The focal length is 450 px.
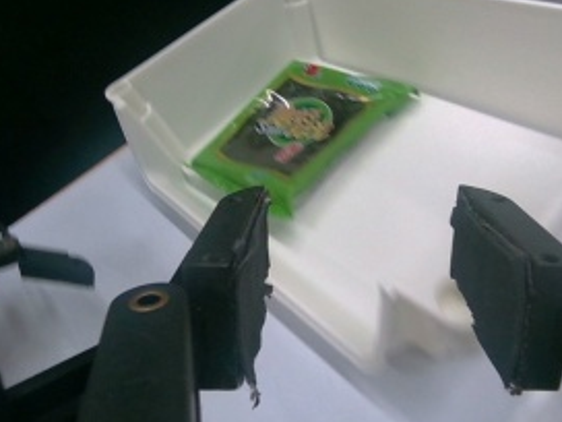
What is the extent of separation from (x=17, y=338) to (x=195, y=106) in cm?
20.4

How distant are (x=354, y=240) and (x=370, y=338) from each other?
0.211ft

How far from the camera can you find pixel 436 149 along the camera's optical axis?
29.6cm

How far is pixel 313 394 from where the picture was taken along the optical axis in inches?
8.92

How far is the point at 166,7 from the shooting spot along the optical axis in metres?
1.065

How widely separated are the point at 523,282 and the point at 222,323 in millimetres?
49

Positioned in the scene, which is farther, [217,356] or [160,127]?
[160,127]

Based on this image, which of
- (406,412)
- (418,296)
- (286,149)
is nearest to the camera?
(418,296)

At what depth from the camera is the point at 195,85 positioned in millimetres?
362

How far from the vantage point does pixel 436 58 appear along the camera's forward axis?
0.309m

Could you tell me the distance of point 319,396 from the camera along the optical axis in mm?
225

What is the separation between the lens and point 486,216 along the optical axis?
8.5cm

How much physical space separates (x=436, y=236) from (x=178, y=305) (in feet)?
0.704

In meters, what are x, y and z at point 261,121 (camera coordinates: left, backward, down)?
(0.014, -0.343, -0.069)

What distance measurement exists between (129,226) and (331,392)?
0.201 m

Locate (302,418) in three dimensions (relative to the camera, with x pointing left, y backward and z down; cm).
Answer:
(-1.1, -22.1, 10.1)

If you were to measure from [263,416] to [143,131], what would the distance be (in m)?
0.205

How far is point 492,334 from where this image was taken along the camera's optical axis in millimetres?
81

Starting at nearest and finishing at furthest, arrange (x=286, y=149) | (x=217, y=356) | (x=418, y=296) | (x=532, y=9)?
1. (x=217, y=356)
2. (x=418, y=296)
3. (x=532, y=9)
4. (x=286, y=149)

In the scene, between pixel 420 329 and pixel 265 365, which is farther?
pixel 265 365

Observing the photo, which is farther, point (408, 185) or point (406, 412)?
point (408, 185)

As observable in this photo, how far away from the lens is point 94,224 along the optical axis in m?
0.362

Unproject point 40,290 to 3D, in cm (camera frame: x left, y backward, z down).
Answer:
(16.7, -33.3, 5.5)
